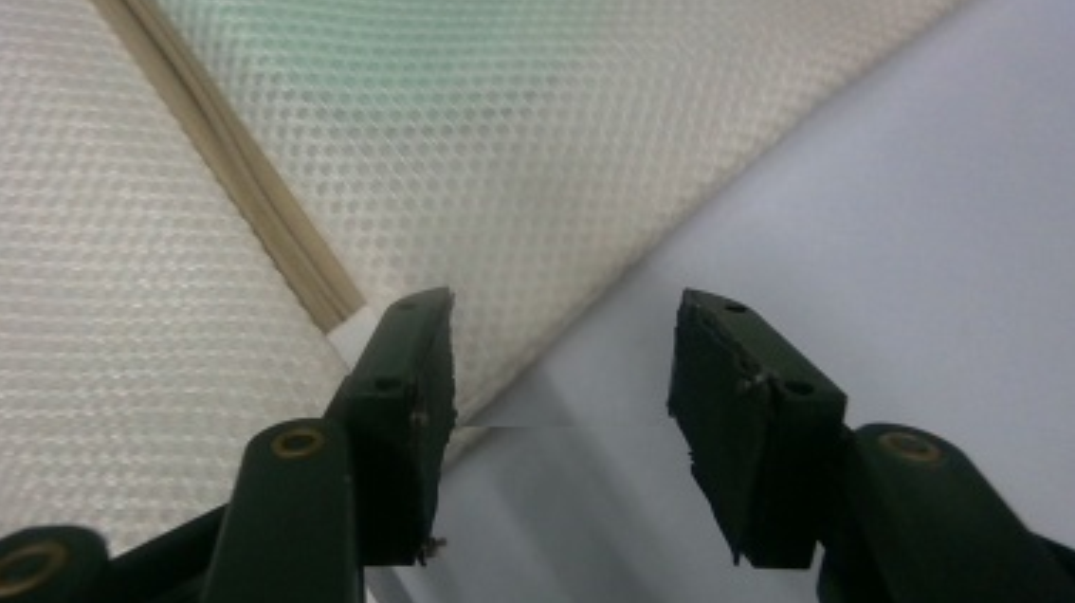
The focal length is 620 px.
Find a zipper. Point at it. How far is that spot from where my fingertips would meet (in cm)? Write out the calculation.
Where the fingertips would meet: at (550, 360), depth ~ 11.2 cm
Zipper: at (243, 186), depth ~ 15.2 cm
Ahead = object depth - fingertip depth = 15.2 - 11.2 = 4.0 cm
Right of the fingertips ~ -7.2 cm
Down from the fingertips ~ -4.0 cm
Straight-line distance = sqrt(ahead**2 + right**2 + down**2) = sqrt(4.0**2 + (-7.2)**2 + (-4.0)**2) = 9.2 cm
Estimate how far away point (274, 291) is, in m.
0.145
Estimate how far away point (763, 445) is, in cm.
7.5
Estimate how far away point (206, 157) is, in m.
0.156
